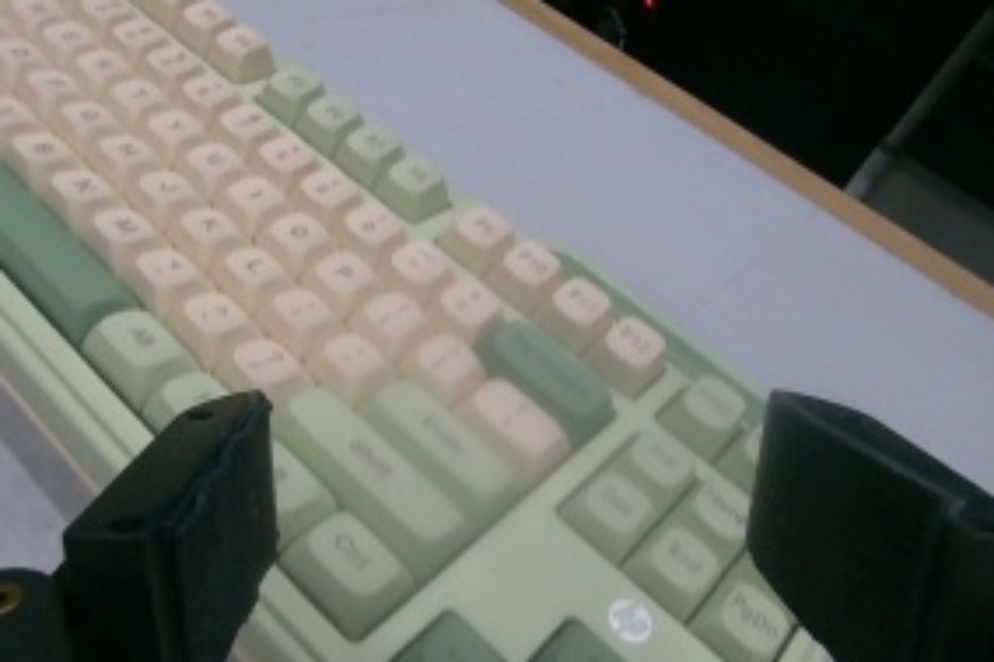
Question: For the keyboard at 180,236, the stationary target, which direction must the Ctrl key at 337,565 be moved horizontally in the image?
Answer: left

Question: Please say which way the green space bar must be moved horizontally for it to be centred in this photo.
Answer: right

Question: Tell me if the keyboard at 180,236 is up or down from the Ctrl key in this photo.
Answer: up

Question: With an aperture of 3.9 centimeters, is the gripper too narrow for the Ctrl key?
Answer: no

